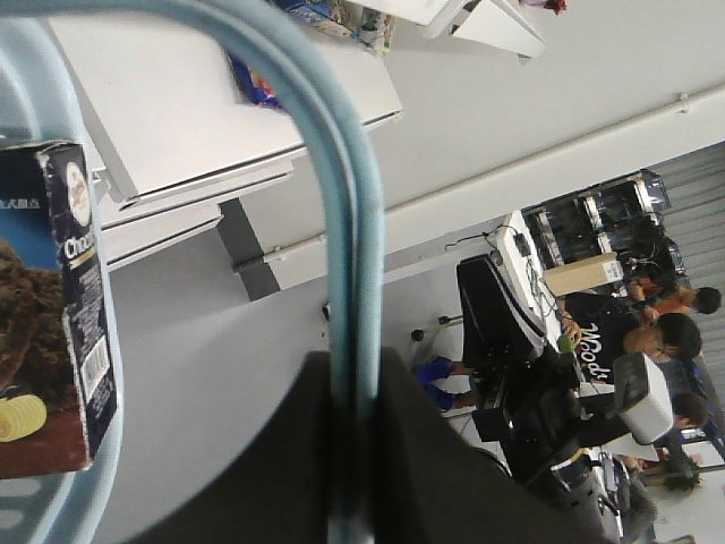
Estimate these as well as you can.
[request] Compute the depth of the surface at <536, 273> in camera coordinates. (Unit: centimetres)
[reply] The camera is 195.0 centimetres from the surface at <536, 273>.
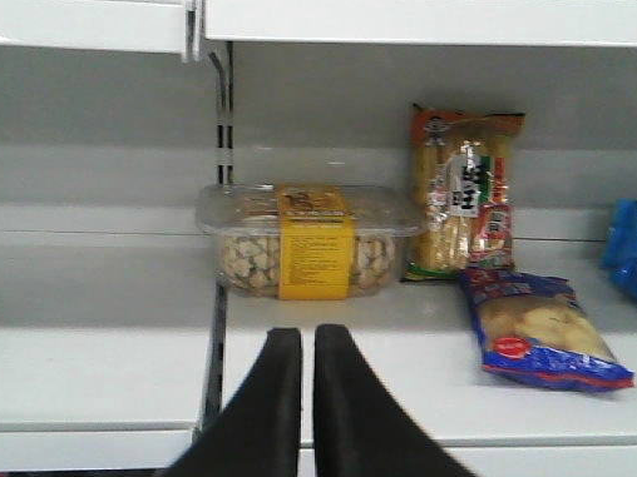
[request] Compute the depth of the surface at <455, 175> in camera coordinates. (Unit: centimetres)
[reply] The camera is 70.4 centimetres from the surface at <455, 175>.
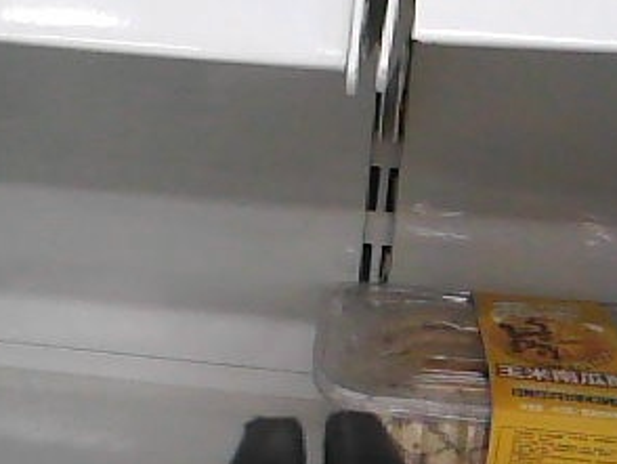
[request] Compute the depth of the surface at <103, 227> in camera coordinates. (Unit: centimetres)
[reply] The camera is 65.0 centimetres from the surface at <103, 227>.
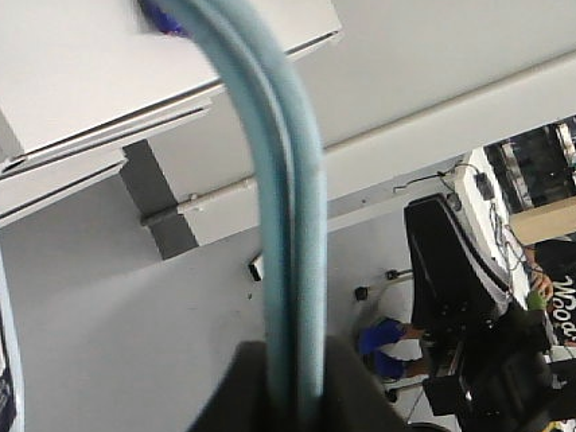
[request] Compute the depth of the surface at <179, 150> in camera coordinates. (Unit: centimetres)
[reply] The camera is 155.7 centimetres from the surface at <179, 150>.
